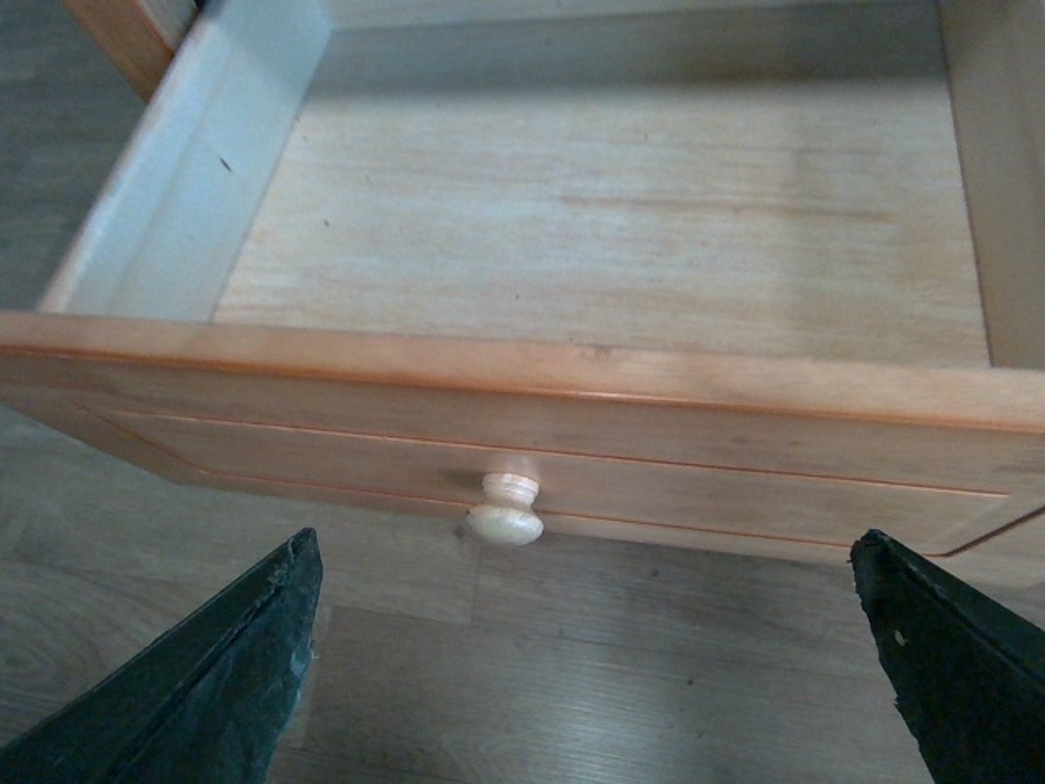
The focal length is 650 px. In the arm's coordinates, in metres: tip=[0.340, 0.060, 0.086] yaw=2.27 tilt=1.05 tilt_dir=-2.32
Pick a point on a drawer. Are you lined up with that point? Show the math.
Drawer: pixel (735, 392)
Where the gripper would land, going straight down: (647, 721)
Gap right in the picture: about 0.032 m
Gap up in the picture: about 0.041 m
Picture right, in the arm's axes = (cos(yaw), sin(yaw)) = (cos(2.27), sin(2.27)) = (-0.644, 0.765)
Picture up, in the arm's axes = (-sin(yaw), cos(yaw)) = (-0.765, -0.644)
Move = gap right * picture right + gap up * picture up = 0.032 * (-0.644, 0.765) + 0.041 * (-0.765, -0.644) = (-0.052, -0.002) m
Target = tip + move = (0.340, 0.060) + (-0.052, -0.002) = (0.288, 0.058) m
Distance to move = sqrt((-0.052)^2 + (-0.002)^2) = 0.052 m
Lined up (within 0.02 m)? 0.052 >= 0.02, so no
